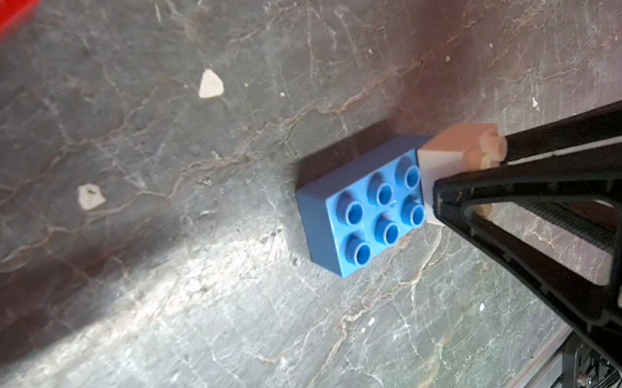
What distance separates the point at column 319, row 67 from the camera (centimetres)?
Approx. 15.5 cm.
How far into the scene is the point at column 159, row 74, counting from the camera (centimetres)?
Approx. 12.0 cm.
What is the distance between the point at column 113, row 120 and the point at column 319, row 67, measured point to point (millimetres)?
Approx. 77 mm.
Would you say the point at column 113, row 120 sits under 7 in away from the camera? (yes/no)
Yes.
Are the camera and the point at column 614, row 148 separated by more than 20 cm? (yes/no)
No.
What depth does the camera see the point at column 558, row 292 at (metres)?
Approx. 0.134 m.
